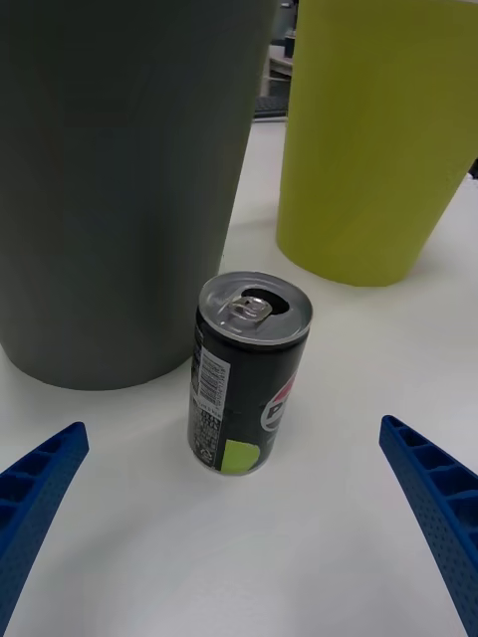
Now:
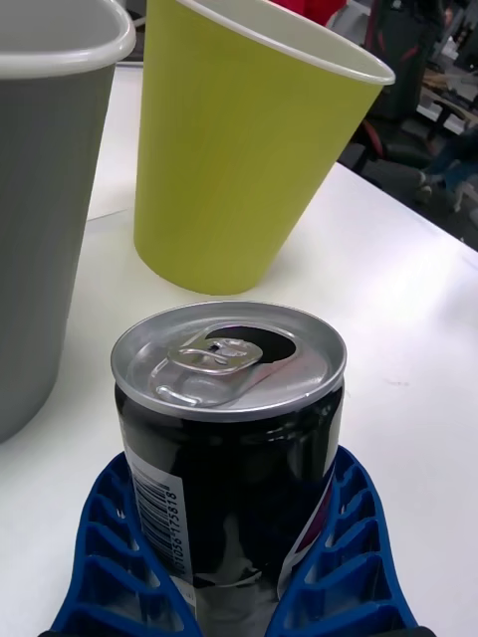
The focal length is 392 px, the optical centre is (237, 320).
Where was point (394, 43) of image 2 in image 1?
out of view
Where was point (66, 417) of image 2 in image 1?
hidden
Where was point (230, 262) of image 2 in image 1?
[371, 247]
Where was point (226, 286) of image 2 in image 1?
[366, 276]
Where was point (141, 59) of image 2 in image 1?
[284, 114]
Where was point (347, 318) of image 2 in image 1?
out of view
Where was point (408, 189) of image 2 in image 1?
out of view
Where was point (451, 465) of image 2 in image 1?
out of view
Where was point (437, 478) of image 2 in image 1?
out of view
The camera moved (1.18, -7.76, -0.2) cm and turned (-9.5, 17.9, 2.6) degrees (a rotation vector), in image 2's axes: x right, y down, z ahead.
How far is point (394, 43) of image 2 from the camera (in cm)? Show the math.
In image 1: out of view, so can't triangulate
Depth by eye: about 207.3 cm
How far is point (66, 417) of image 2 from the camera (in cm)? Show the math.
In image 1: hidden, so can't triangulate
Depth by eye: about 27.0 cm
